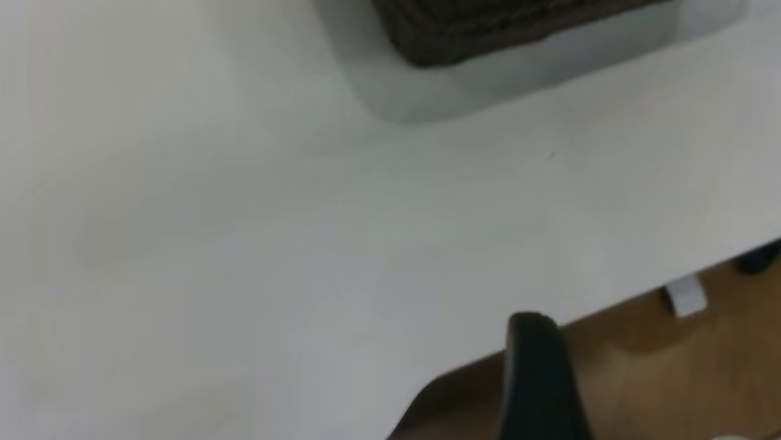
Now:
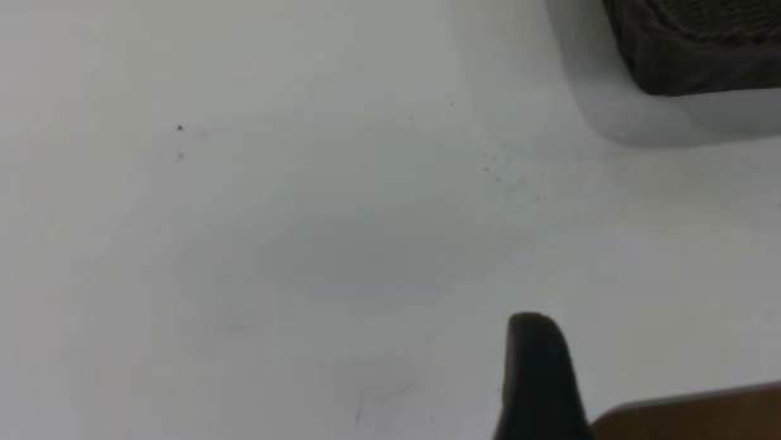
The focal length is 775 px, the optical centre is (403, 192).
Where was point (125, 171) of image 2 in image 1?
out of view
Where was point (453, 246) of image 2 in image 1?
[256, 261]
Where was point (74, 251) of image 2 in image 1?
out of view
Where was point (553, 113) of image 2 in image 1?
[331, 103]
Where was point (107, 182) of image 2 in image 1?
out of view
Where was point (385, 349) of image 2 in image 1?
[204, 382]
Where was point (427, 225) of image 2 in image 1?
[225, 245]
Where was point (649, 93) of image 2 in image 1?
[420, 66]
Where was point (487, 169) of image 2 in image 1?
[276, 174]
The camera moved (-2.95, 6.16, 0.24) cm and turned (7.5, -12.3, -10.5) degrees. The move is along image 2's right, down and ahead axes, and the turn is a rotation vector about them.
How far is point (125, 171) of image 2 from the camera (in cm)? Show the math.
Same point in image 1: out of view, so can't triangulate
Depth by eye ≈ 47.5 cm
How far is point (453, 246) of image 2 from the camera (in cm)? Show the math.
Same point in image 1: (256, 261)
Lens distortion: small
Corrected for the turn = (256, 261) rotated by (-7.5, 12.3, 10.5) degrees = (403, 350)
Parallax in y = 350 − 246 = 104 px
Pixels from centre = 350 − 192 = 158 px
Depth = (focal length × move down − pixels from centre × move ahead) / parallax = (775 × 6.16 − 158 × 0.24) / 104 = (4774 − 37.92) / 104 = 4736.08 / 104 = 45.5 cm
